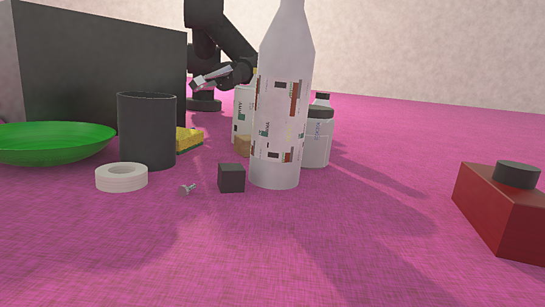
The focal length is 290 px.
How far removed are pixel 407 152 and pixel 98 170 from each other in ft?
2.104

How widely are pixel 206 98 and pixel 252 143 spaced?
64.7cm

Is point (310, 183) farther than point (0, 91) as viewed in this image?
No

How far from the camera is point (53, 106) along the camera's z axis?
50.0 cm

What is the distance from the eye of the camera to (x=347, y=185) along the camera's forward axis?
0.450 metres

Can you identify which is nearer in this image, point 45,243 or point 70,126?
point 45,243

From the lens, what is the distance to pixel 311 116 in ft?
1.563

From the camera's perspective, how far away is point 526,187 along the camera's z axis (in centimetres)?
32.1

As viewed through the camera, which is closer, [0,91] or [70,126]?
[70,126]

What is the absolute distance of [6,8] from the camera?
0.452 m

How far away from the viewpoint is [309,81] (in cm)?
38.4

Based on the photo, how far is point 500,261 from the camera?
0.289 m

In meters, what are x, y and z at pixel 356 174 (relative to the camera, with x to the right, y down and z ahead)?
(0.145, 0.036, 0.507)

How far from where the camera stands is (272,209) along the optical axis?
0.348 meters

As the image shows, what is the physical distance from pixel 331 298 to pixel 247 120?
1.341ft

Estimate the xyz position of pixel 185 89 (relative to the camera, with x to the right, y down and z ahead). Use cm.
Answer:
(-20.4, -15.0, 68.5)

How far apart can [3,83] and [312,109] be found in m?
0.576
